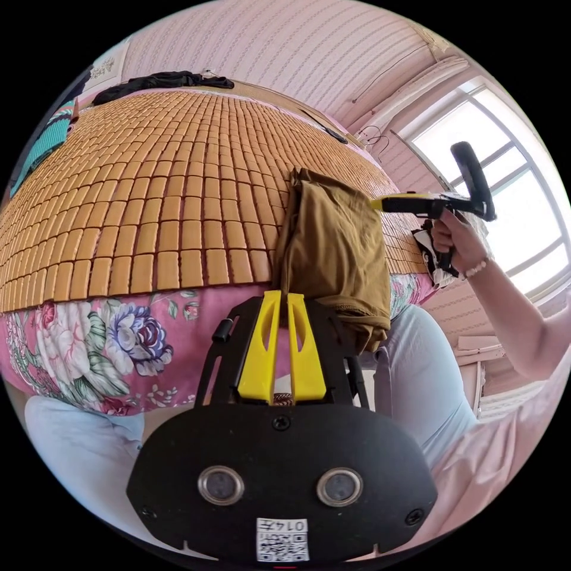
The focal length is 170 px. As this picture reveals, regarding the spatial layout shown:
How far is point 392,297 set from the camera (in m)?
0.34

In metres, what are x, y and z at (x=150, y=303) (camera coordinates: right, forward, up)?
(-0.128, 0.124, -0.010)

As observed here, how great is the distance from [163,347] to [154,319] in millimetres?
26

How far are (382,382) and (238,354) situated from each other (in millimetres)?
352

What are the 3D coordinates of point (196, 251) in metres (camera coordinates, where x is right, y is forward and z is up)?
(-0.097, 0.160, 0.043)

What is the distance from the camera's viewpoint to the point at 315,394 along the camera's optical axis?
60mm

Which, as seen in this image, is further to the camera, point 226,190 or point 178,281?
point 226,190

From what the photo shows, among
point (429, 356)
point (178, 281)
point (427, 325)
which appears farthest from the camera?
point (427, 325)

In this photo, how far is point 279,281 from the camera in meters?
0.20

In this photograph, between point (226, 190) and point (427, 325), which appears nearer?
point (226, 190)

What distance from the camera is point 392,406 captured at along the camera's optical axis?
23.3 centimetres

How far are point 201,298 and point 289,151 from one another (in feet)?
1.48

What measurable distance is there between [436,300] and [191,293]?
1908 mm

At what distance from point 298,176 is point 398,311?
40.0 cm

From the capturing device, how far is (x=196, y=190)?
0.18 meters

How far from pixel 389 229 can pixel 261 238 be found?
47.4 centimetres

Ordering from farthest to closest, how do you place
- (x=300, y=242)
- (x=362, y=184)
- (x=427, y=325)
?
(x=362, y=184) > (x=427, y=325) > (x=300, y=242)

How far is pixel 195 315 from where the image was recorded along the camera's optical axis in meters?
0.14

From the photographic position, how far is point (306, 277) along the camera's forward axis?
8.15 inches

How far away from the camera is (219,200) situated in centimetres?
19.4

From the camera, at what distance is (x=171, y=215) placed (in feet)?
0.51

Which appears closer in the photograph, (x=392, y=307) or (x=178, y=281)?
(x=178, y=281)

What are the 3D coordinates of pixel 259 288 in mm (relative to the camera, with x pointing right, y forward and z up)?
(-32, 186, 4)
